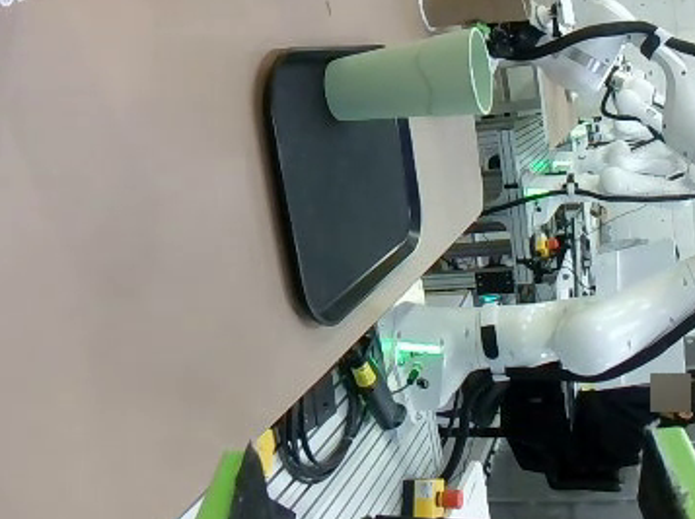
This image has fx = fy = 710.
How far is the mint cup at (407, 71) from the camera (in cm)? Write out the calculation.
Physical span ≈ 7.0 cm
Edge pixels: (406, 45), (410, 117)
Span in pixels = √((410 - 406)² + (117 - 45)²) = 72 px
Distance = focal length · physical span / span in pixels = 710 · 7.0 / 72 = 69.0 cm
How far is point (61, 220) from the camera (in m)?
0.37
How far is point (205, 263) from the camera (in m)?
0.50
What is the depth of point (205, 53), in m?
0.52
